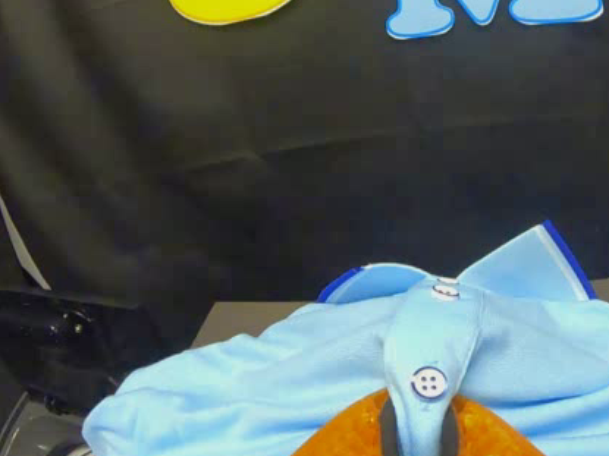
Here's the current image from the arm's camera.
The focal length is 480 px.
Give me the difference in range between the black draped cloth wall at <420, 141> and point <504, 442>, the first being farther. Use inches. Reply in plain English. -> 27.0 inches farther.
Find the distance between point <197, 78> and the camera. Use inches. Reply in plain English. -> Roughly 32.2 inches from the viewpoint.
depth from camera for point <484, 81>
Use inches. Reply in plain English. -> Somewhere near 27.7 inches.
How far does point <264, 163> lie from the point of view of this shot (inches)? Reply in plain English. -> Point <264, 163> sits about 34.2 inches away.
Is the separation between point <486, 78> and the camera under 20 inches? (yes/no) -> no
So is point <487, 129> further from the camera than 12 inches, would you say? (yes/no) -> yes
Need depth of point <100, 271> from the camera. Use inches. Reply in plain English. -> Approximately 39.4 inches.
